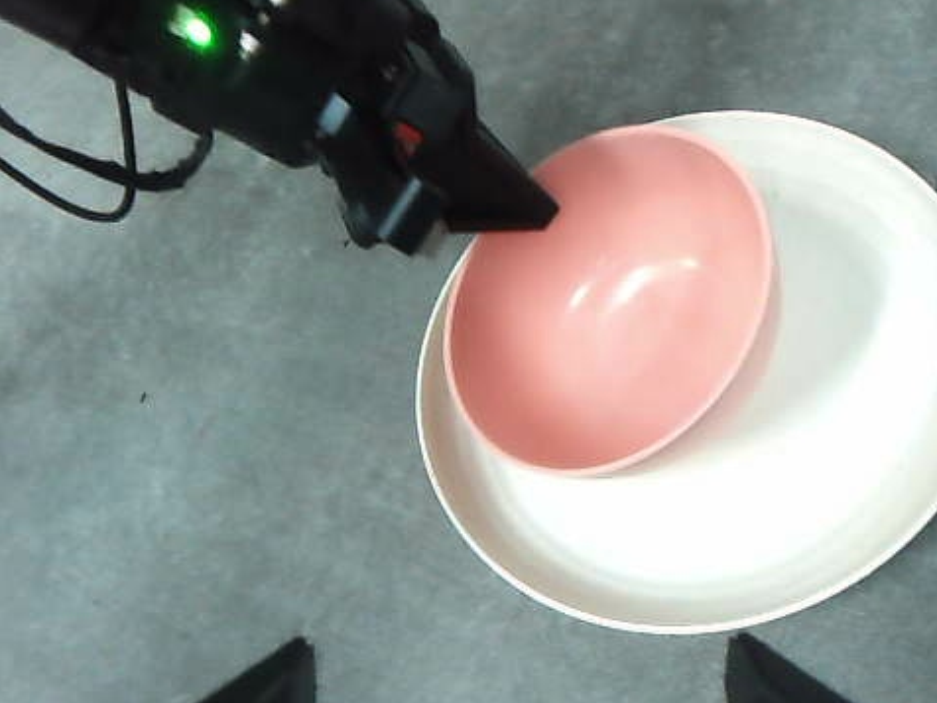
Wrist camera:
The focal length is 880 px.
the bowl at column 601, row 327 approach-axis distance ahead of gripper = 229 millimetres
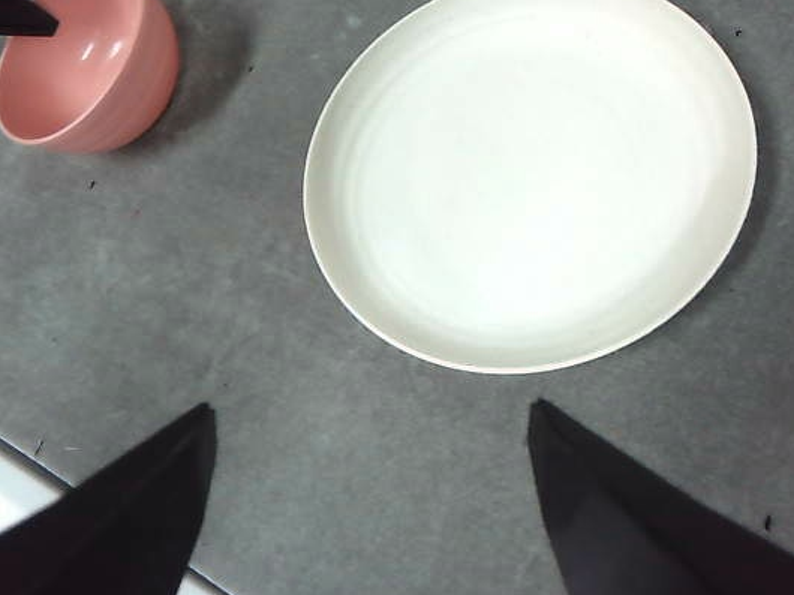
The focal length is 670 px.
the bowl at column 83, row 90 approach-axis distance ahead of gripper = 330 millimetres
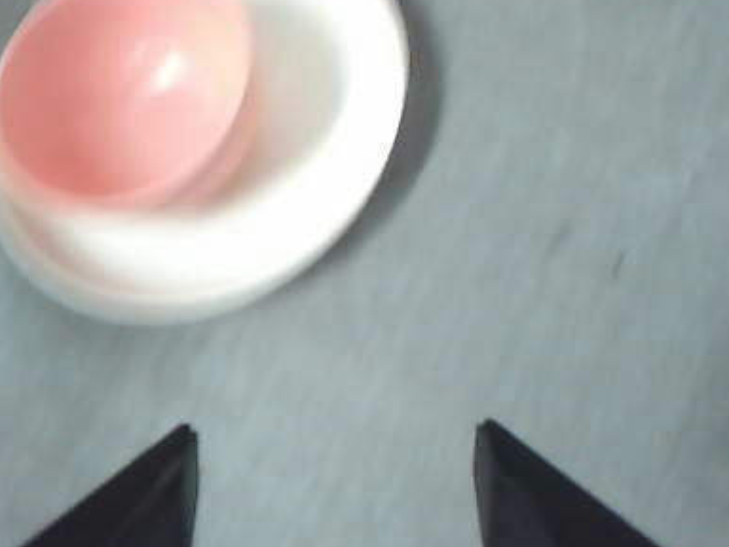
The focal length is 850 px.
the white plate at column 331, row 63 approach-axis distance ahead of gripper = 285 millimetres
